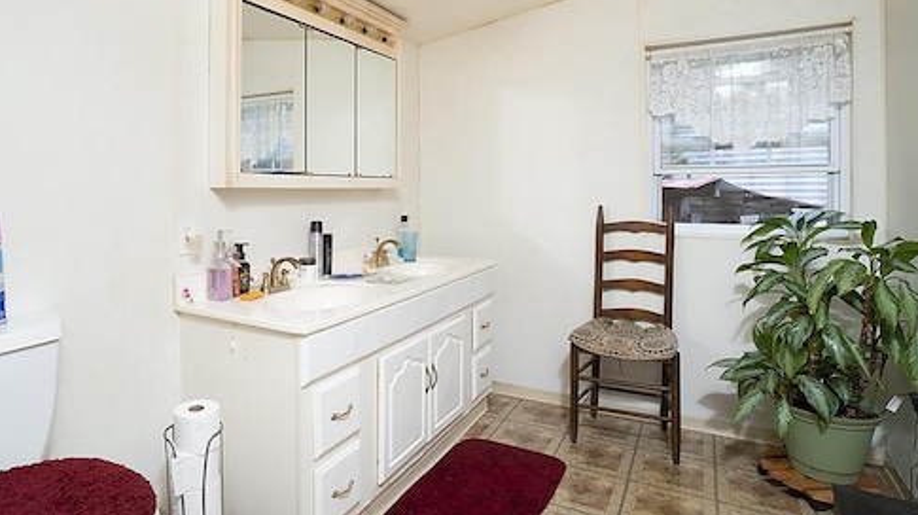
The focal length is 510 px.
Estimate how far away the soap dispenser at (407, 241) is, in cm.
278.5
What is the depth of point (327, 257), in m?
2.31
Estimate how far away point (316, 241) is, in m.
2.27
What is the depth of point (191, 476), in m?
1.49
